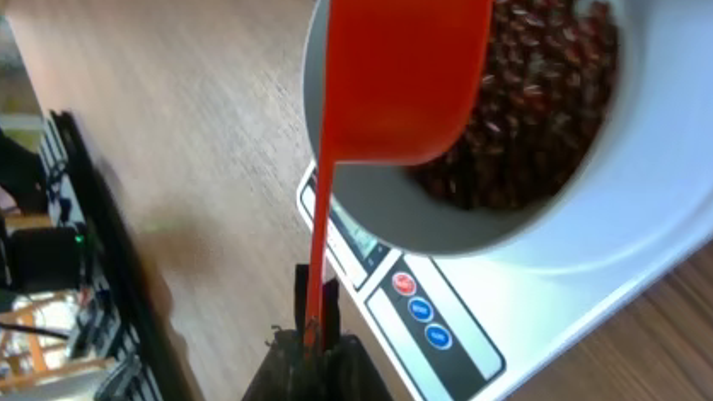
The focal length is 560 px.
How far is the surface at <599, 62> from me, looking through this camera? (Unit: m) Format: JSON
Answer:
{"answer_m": 0.178}
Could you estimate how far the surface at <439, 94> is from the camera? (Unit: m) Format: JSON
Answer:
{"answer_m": 0.102}
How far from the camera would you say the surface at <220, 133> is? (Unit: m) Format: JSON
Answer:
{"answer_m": 0.410}
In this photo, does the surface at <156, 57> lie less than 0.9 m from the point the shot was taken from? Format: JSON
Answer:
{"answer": true}
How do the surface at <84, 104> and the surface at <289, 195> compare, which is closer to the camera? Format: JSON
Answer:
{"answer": "surface at <289, 195>"}
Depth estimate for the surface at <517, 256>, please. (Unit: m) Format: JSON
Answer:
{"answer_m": 0.210}
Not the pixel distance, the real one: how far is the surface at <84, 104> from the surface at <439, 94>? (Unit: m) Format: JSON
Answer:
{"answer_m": 0.603}
